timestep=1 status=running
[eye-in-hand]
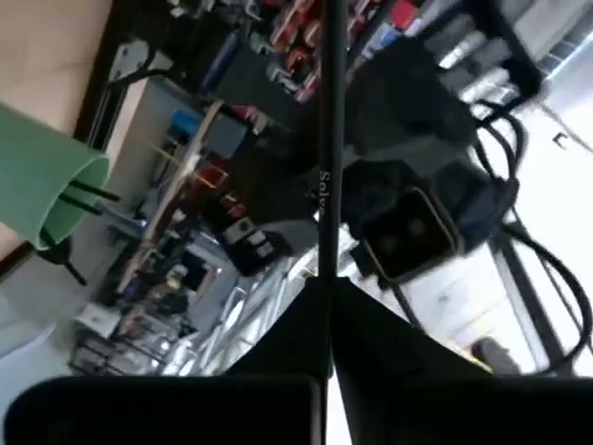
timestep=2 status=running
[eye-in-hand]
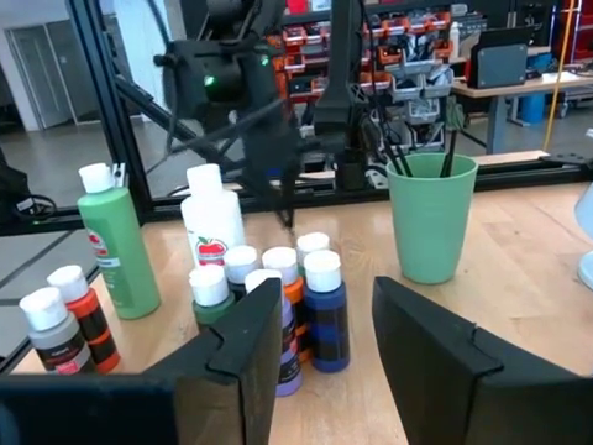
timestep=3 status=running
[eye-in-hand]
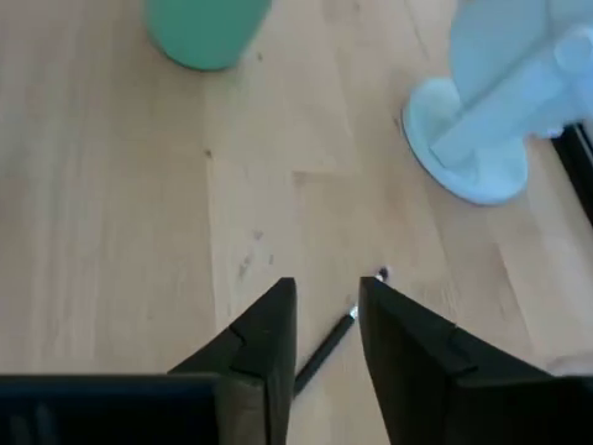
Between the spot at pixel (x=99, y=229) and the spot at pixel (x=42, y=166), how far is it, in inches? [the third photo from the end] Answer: In the real scene, the spot at pixel (x=42, y=166) and the spot at pixel (x=99, y=229) are separated by 137.7 inches, point to point.
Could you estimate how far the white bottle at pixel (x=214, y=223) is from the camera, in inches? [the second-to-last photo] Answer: In camera coordinates, the white bottle at pixel (x=214, y=223) has a depth of 12.8 inches.
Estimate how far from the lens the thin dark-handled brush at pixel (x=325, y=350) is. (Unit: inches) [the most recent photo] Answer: From the lens, the thin dark-handled brush at pixel (x=325, y=350) is about 7.2 inches away.
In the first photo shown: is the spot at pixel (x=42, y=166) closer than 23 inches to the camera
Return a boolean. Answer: true
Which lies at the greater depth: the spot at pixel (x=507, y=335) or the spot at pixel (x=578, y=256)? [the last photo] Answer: Depth comparison of the spot at pixel (x=507, y=335) and the spot at pixel (x=578, y=256): the farther is the spot at pixel (x=578, y=256).
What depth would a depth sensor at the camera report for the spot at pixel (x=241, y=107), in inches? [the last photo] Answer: From where the picture was taken, the spot at pixel (x=241, y=107) is about 8.9 inches away.
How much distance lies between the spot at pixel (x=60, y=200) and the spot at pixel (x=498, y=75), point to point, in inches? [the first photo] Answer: The direct distance between the spot at pixel (x=60, y=200) and the spot at pixel (x=498, y=75) works out to 11.8 inches.
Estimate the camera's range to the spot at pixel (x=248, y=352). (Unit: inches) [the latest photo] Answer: The spot at pixel (x=248, y=352) has a depth from the camera of 2.5 inches.
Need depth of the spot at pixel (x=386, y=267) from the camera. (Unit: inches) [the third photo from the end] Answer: The spot at pixel (x=386, y=267) sits 9.2 inches from the camera.
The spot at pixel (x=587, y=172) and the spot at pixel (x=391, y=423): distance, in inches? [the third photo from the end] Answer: A straight line from the spot at pixel (x=587, y=172) to the spot at pixel (x=391, y=423) would be 123.0 inches long.
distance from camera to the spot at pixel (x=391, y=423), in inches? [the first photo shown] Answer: The camera is separated from the spot at pixel (x=391, y=423) by 2.3 inches.
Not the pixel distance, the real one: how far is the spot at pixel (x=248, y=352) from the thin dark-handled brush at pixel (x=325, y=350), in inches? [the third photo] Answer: From the spot at pixel (x=248, y=352) to the thin dark-handled brush at pixel (x=325, y=350) it is 4.9 inches.
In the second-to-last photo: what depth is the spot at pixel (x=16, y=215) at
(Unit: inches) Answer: The estimated depth of the spot at pixel (x=16, y=215) from the camera is 27.1 inches.
